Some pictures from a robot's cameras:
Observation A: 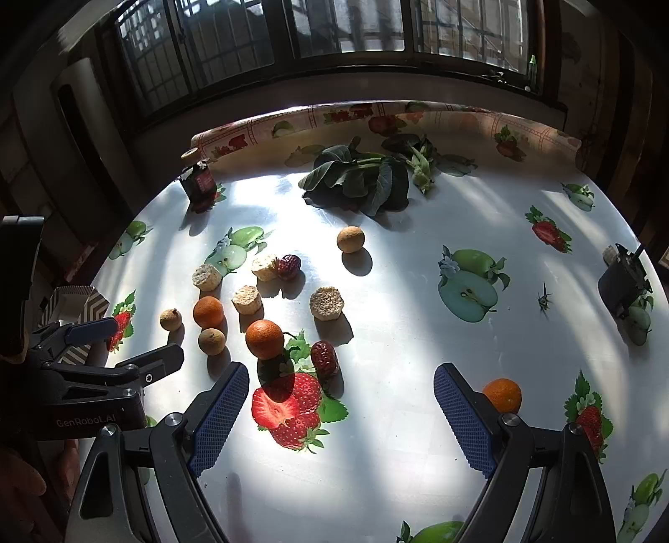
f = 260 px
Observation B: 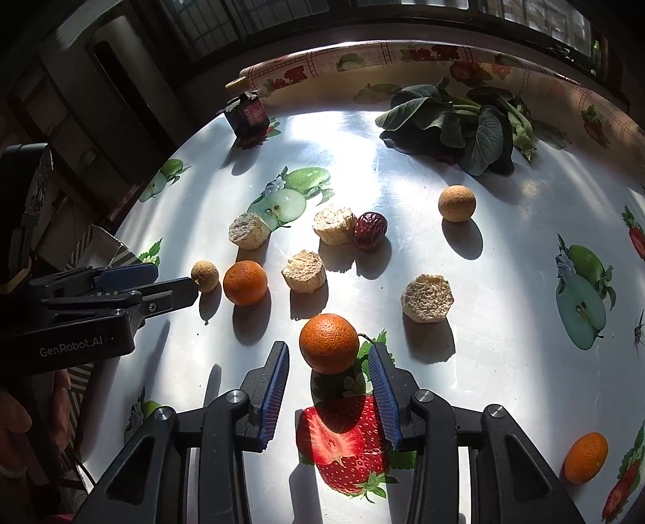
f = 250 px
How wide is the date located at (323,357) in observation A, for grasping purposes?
1.9 cm
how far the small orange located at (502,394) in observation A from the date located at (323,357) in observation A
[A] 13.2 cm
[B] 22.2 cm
A
